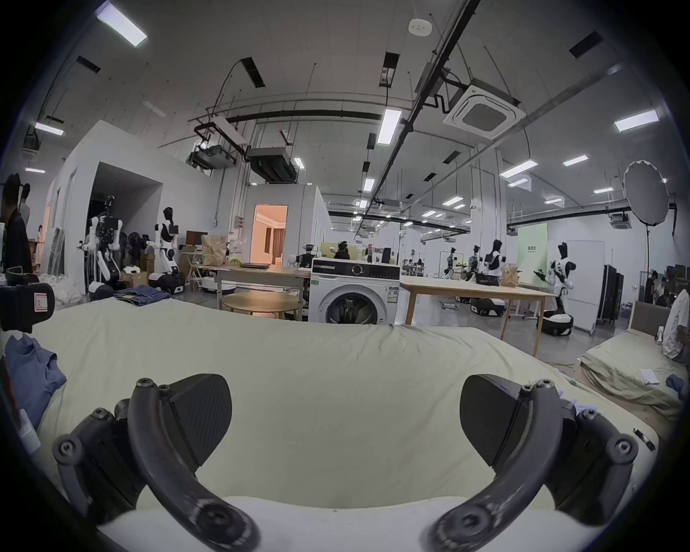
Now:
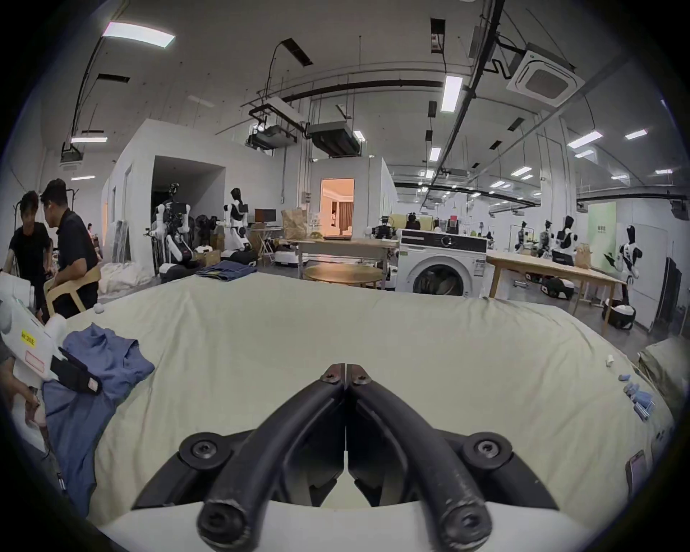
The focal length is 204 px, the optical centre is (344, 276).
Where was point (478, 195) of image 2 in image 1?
[410, 224]
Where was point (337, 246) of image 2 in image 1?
[251, 275]
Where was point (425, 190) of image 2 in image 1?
[359, 219]
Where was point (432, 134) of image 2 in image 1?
[369, 165]
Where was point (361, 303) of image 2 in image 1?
[255, 333]
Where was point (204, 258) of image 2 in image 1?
[131, 280]
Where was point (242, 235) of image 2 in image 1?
[170, 258]
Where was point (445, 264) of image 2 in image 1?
[357, 292]
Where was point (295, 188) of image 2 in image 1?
[229, 211]
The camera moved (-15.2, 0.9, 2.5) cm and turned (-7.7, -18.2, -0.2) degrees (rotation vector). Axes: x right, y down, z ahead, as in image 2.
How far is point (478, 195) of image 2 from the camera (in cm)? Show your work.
Match in image 1: (410, 224)
Lens distortion: too large to triangulate
Estimated depth ≈ 674.1 cm
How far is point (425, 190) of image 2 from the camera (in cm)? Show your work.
Match in image 1: (359, 219)
Lens distortion: too large to triangulate
Estimated depth ≈ 737.3 cm
